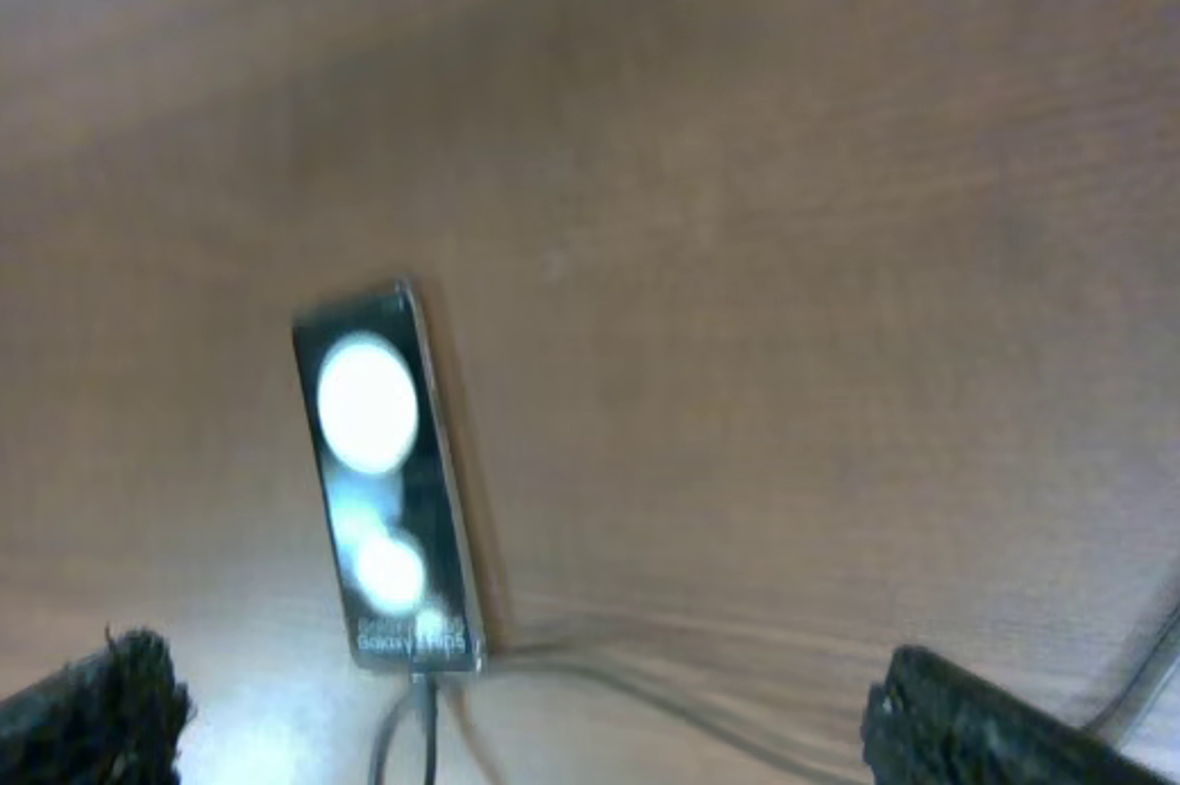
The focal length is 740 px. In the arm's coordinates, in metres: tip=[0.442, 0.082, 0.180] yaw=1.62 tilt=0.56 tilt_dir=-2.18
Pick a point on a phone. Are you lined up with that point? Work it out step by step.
Phone: at (361, 348)
Going straight down, the gripper lands at: (771, 459)
Offset right in the image ≈ -0.177 m
Offset up in the image ≈ 0.038 m
Image right, in the arm's axes = (cos(yaw), sin(yaw)) = (cos(1.62), sin(1.62)) = (-0.049, 0.999)
Image up, in the arm's axes = (-sin(yaw), cos(yaw)) = (-0.999, -0.049)
Move = offset right × image right + offset up × image up = -0.177 × (-0.049, 0.999) + 0.038 × (-0.999, -0.049) = (-0.029, -0.179) m
New position = tip + move = (0.442, 0.082) + (-0.029, -0.179) = (0.413, -0.097) m
Length of the move = √((-0.029)² + (-0.179)²) = 0.181 m
Lined up (within 0.02 m)? 0.181 ≥ 0.02, so no
